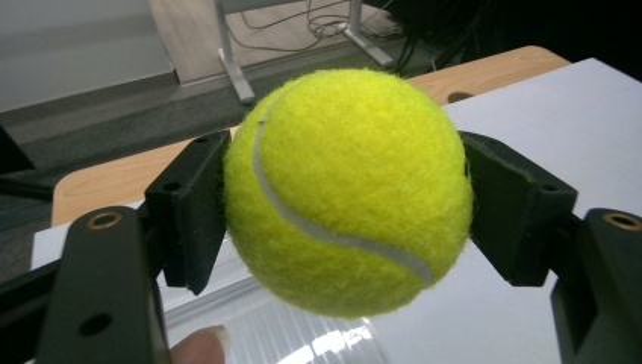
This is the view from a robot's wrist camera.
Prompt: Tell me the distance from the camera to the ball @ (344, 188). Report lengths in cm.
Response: 7.7 cm

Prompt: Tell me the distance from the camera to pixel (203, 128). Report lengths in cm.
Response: 146.8 cm

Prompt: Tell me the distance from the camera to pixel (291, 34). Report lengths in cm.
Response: 204.6 cm

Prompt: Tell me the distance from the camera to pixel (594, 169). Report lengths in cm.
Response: 37.8 cm

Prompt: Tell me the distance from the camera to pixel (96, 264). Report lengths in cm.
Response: 6.1 cm

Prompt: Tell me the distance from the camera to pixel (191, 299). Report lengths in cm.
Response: 26.8 cm

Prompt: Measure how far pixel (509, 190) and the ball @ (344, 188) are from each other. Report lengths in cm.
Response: 4.3 cm

